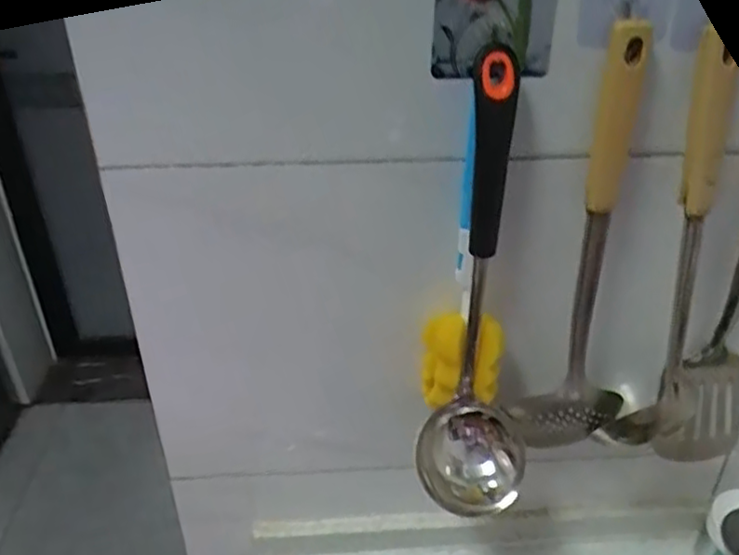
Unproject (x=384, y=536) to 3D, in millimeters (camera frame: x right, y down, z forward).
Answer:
(15, 253, 659)

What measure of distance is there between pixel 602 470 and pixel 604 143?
1.203ft

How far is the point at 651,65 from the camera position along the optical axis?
0.418m

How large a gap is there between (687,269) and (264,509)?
0.432 m

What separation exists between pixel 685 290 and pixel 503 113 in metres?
0.190

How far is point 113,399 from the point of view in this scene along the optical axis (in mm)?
2019

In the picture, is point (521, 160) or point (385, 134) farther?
point (385, 134)

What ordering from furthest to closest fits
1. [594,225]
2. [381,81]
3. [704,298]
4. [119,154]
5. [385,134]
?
[385,134] → [381,81] → [704,298] → [594,225] → [119,154]

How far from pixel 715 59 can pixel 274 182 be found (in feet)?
0.946

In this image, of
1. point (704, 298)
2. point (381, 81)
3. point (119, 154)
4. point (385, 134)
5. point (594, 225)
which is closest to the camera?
point (119, 154)

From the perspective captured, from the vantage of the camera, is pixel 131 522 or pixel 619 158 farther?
pixel 131 522

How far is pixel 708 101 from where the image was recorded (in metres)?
0.418

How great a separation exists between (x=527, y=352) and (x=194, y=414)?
0.396 metres

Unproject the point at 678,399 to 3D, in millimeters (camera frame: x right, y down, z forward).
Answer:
(232, 92, 508)

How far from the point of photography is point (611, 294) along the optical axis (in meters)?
0.519

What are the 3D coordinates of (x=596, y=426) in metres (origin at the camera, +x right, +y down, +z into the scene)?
(0.181, 0.118, 0.539)

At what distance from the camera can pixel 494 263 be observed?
46.7 cm

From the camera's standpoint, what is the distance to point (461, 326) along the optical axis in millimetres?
500

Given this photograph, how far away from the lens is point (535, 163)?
0.458 meters

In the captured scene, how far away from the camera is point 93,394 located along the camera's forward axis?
2.058 metres

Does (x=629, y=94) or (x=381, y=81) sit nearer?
(x=629, y=94)

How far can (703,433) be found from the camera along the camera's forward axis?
592 mm

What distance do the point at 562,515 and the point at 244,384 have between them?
351 mm
